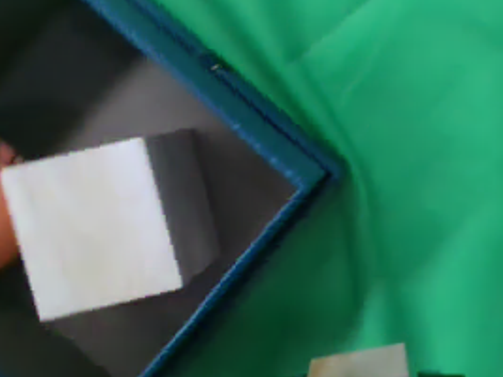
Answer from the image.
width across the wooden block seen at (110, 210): 7.9 cm
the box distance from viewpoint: 38.6 cm
